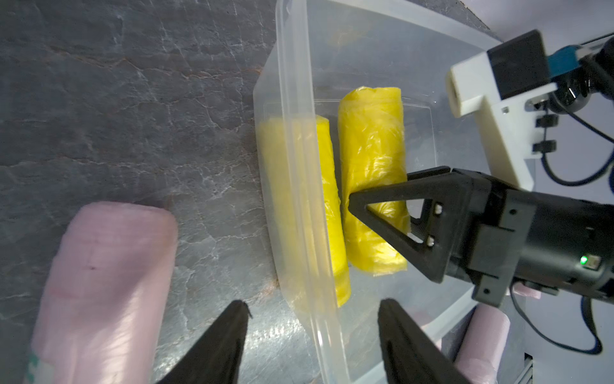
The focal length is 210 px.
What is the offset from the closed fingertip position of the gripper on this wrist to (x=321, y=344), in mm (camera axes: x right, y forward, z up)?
(6, 4, -17)

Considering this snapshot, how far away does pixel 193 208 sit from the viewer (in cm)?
15.2

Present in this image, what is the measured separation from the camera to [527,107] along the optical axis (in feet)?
0.43

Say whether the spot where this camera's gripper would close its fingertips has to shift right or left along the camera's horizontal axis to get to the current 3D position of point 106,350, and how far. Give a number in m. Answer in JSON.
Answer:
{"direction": "left", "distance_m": 0.089}

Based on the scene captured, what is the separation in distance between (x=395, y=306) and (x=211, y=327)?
70 millimetres

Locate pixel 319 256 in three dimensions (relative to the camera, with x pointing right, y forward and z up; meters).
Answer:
(0.005, 0.094, -0.027)

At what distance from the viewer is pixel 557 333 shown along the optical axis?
0.52 m

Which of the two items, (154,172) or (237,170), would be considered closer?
(154,172)

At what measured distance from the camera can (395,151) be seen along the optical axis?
162mm

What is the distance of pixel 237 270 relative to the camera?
0.17m

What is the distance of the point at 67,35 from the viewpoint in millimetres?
119

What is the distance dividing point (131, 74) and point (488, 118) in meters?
0.22

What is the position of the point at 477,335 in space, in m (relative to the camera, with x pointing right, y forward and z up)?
(0.273, 0.346, -0.221)

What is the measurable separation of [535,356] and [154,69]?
3.177 ft

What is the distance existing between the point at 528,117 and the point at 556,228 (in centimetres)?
6.2

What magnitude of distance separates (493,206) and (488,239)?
0.02 meters

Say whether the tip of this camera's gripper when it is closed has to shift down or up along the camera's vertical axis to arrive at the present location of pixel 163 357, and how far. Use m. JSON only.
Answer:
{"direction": "down", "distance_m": 0.055}

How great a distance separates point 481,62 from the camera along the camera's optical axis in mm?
131

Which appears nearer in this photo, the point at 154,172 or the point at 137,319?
the point at 137,319

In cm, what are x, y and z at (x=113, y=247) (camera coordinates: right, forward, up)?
(-8.7, 9.6, -2.4)

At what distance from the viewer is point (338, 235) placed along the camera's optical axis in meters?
0.16

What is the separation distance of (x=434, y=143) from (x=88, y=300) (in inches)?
14.46

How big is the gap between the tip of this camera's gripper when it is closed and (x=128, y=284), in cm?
8.3

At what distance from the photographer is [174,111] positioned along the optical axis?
145 mm
